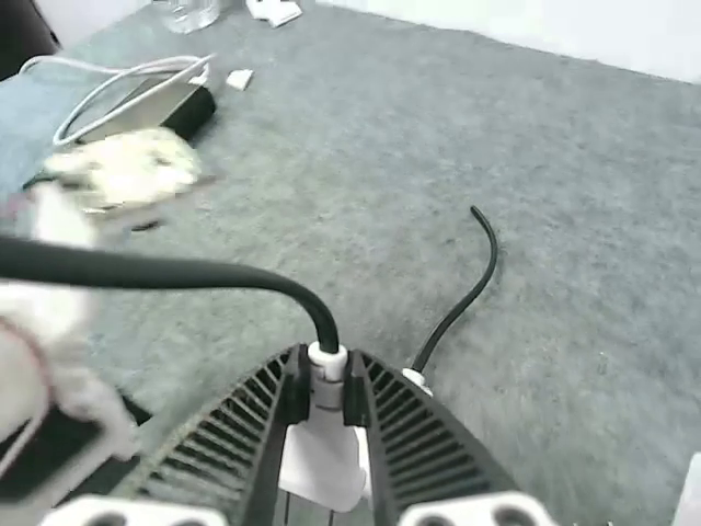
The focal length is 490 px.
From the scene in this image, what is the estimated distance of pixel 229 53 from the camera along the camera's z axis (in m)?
0.49

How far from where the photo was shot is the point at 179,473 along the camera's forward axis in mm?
81

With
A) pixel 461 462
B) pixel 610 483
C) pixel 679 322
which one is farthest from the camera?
pixel 679 322

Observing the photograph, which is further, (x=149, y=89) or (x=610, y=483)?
(x=149, y=89)

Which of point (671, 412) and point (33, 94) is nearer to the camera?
point (671, 412)

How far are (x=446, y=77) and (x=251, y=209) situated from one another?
20.7 centimetres

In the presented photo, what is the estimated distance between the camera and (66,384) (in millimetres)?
144

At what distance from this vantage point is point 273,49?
1.599 ft

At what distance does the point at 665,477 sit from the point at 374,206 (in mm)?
220

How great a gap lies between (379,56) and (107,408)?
15.54 inches

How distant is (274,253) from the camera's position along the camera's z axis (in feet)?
1.06

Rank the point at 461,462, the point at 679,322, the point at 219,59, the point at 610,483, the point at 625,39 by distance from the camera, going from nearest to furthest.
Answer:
the point at 461,462 → the point at 610,483 → the point at 679,322 → the point at 625,39 → the point at 219,59

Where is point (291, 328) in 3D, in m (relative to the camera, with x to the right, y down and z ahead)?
(-0.040, 0.037, 0.282)

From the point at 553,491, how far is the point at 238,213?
0.26 meters

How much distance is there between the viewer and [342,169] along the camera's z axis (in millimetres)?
368

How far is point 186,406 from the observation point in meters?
0.26

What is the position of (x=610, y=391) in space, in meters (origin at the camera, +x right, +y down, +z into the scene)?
(0.121, 0.062, 0.241)

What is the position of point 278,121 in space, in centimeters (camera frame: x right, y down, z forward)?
(-6.9, -12.0, 41.5)

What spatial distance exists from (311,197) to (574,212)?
176mm

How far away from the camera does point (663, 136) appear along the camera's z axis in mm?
349

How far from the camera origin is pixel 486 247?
0.31 metres

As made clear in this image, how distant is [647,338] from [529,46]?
31.9cm

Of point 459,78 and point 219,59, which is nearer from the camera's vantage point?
point 459,78
